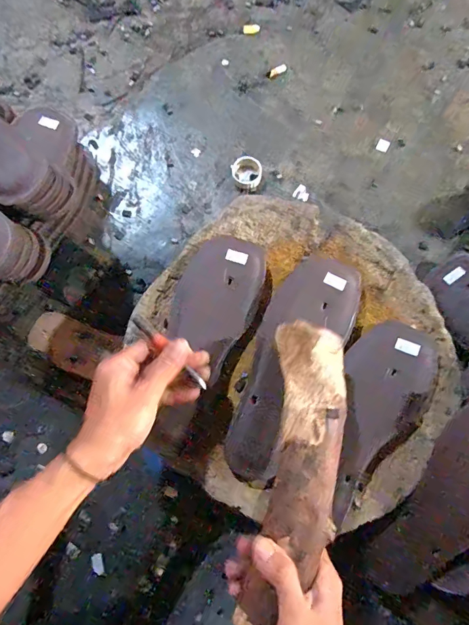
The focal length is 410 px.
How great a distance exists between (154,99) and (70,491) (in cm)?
54.7

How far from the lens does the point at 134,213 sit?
1.885 feet

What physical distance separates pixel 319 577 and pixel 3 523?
24.7 centimetres

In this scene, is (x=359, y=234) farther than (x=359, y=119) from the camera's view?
No

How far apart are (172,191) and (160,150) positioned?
0.068 m

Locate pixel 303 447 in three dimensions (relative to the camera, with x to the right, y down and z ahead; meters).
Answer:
(0.060, 0.117, 0.352)

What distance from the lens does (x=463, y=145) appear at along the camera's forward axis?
1.928 feet

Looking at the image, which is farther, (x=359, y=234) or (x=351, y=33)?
(x=351, y=33)

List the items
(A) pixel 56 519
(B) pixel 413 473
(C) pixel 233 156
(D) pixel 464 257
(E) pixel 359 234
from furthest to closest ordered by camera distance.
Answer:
(C) pixel 233 156 → (D) pixel 464 257 → (E) pixel 359 234 → (B) pixel 413 473 → (A) pixel 56 519

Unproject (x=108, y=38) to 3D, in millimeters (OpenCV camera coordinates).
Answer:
(-199, -433, 641)

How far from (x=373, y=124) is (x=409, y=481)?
489 mm

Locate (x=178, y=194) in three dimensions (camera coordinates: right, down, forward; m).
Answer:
(-0.080, -0.169, 0.584)

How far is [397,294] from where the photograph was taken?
18.43 inches

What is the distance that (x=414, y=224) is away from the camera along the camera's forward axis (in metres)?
0.566

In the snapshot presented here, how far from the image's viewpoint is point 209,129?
603mm

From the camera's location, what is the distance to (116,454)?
0.338m

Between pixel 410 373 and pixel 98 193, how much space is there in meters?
0.464

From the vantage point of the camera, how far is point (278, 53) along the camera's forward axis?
63.6cm

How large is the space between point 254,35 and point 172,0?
0.151 metres

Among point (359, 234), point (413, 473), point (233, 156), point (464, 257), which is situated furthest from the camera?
point (233, 156)

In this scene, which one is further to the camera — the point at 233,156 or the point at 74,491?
the point at 233,156

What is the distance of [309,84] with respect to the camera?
24.46 inches

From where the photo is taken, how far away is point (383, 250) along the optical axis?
0.473 m
